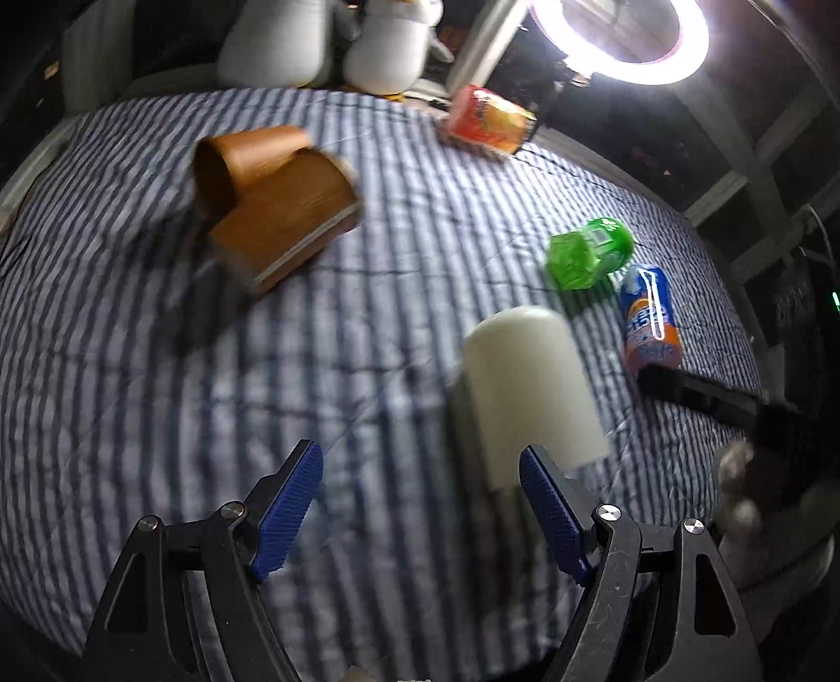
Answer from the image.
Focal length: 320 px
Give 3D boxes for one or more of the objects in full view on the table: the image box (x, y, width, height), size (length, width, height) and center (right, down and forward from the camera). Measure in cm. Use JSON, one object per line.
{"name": "brown cup", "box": [210, 148, 151, 146], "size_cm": [8.8, 5.6, 6.6], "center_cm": [-8.6, -7.0, 18.3]}

